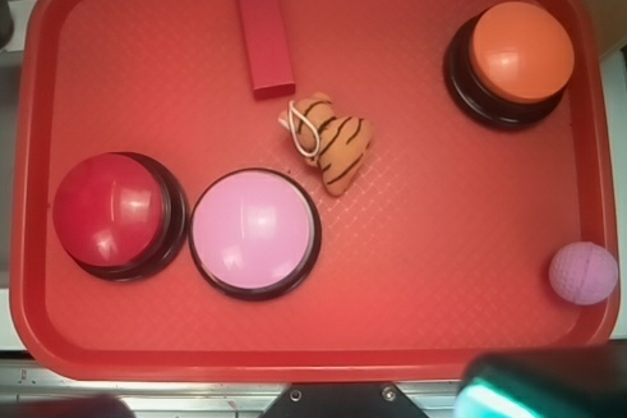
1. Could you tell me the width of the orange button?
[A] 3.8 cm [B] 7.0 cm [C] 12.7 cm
[B] 7.0 cm
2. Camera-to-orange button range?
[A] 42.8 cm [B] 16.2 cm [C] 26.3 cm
[C] 26.3 cm
